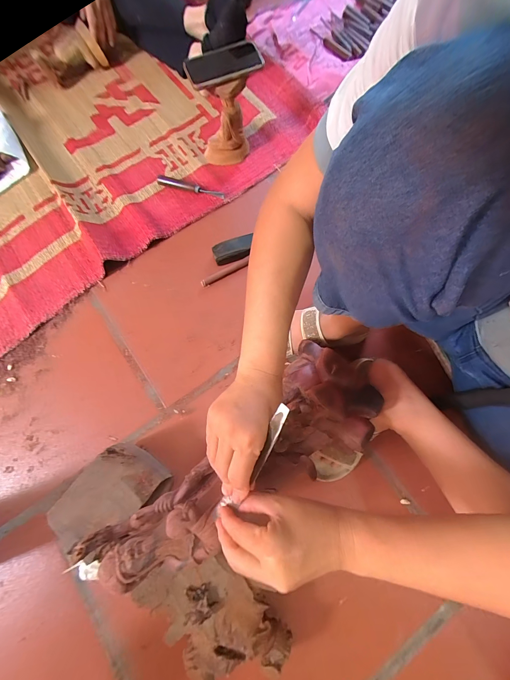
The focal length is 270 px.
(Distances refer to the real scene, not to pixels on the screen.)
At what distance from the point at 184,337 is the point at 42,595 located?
0.488 meters

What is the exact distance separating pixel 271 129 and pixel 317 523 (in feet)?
2.824

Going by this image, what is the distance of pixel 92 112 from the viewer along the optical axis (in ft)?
2.389

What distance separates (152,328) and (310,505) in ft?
1.469

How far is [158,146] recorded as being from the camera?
69.7cm

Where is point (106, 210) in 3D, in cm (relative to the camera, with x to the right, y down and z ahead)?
(-35.7, -31.1, 65.7)

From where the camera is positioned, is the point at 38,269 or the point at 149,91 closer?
the point at 38,269

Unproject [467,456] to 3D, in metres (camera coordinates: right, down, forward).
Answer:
(0.268, 0.147, 0.345)

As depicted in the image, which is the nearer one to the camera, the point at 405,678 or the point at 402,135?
the point at 402,135

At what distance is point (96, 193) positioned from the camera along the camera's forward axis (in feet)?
2.194

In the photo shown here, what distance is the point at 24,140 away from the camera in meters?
0.713

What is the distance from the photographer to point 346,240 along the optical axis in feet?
0.564

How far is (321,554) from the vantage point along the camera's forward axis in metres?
0.241

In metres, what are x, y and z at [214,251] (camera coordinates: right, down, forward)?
(-0.088, -0.192, 0.590)

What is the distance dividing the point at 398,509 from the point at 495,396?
0.856 feet

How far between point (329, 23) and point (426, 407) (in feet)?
3.736

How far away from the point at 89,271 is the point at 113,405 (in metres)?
0.308

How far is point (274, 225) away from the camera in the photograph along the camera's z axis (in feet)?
0.963

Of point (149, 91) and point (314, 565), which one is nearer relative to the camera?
point (314, 565)

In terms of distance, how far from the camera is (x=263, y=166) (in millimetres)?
690

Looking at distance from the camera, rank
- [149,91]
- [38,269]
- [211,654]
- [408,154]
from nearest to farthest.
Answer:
1. [408,154]
2. [211,654]
3. [38,269]
4. [149,91]

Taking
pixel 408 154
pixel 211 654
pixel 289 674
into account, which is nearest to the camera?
pixel 408 154

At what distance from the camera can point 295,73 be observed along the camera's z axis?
0.741 meters
